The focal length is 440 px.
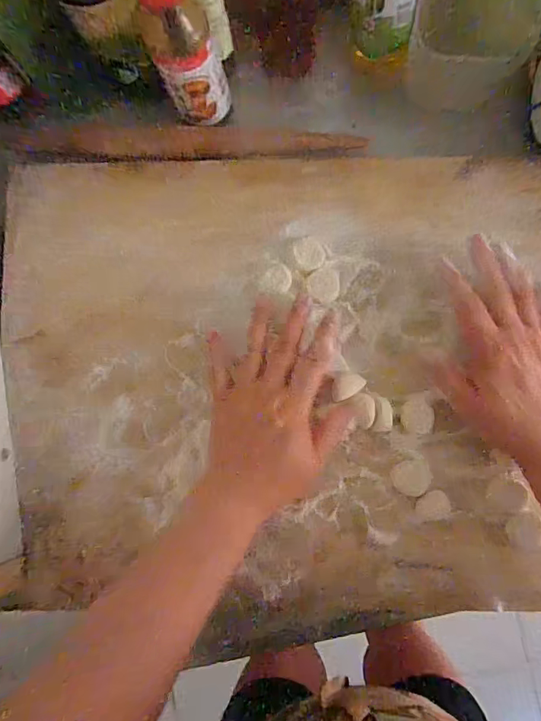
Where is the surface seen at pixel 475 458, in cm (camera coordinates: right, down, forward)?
(17.3, 8.3, 35.1)

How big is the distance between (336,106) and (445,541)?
1.343 ft

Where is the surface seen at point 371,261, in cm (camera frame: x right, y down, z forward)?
(8.9, -8.6, 38.1)

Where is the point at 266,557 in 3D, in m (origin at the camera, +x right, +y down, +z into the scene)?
(-0.003, 0.164, 0.360)

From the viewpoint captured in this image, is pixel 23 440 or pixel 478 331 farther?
pixel 23 440

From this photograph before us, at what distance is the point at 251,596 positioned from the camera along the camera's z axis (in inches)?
13.85

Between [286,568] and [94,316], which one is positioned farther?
[94,316]

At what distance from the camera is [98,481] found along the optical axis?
1.251 ft

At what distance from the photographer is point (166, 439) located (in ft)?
1.250

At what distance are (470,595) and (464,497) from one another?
79 mm

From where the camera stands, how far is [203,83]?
37.4 cm

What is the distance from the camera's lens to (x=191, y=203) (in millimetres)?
411

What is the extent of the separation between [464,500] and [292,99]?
1.325 ft

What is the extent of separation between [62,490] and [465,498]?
33.8 centimetres

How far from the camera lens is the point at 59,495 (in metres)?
0.380

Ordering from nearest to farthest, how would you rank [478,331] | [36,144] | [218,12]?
[478,331]
[218,12]
[36,144]

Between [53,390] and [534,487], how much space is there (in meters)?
0.416

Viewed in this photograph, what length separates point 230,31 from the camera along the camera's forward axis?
1.329ft

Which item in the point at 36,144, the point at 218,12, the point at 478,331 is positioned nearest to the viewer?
the point at 478,331

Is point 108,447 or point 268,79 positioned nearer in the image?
point 108,447

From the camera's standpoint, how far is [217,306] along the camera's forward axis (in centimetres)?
38.5

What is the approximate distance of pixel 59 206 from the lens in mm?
425

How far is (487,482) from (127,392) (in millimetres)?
316
